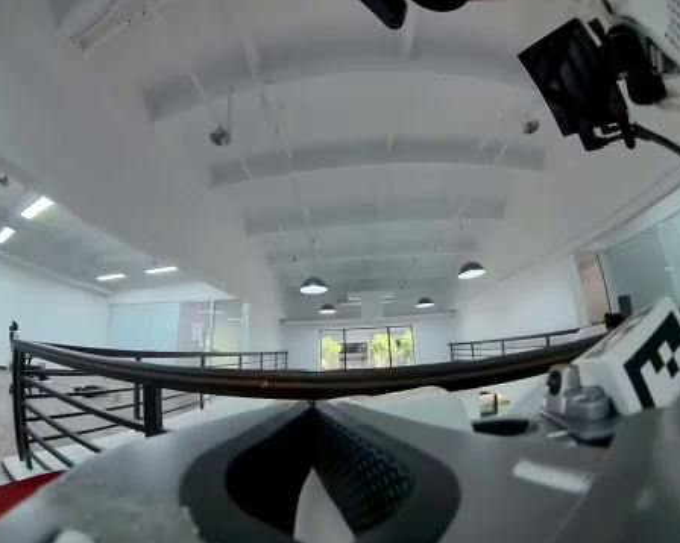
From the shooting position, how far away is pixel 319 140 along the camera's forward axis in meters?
2.779

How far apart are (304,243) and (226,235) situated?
1903 millimetres

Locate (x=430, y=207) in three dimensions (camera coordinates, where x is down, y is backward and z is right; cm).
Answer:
(-127.2, -439.7, 179.5)

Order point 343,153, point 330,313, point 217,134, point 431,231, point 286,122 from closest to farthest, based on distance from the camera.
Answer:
point 217,134 → point 286,122 → point 343,153 → point 431,231 → point 330,313

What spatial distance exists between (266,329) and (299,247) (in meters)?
2.404

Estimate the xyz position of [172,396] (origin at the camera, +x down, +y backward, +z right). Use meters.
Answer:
(1.655, -2.253, -2.156)

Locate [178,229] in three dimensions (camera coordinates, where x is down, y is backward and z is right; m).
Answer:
(-0.549, -2.398, -1.990)

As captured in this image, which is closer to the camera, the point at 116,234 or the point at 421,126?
the point at 116,234

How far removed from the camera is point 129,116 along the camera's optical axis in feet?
4.834

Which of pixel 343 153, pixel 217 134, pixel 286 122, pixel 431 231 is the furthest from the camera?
pixel 431 231

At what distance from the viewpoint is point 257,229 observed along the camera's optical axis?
436.1 centimetres

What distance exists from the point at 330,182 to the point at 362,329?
4.347m

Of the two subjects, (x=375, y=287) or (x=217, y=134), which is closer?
(x=217, y=134)

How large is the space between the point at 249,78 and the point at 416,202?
348.2cm

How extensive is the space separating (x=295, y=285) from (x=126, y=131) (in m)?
5.754

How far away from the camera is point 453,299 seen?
690.0 centimetres

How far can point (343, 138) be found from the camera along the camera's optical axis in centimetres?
281.1

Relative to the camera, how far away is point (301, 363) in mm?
6140

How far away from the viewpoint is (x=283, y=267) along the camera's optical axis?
6.077m

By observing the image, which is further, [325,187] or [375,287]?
[375,287]

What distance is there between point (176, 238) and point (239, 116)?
1665 mm

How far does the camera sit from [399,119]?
8.337 ft

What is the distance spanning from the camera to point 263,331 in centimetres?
552.8
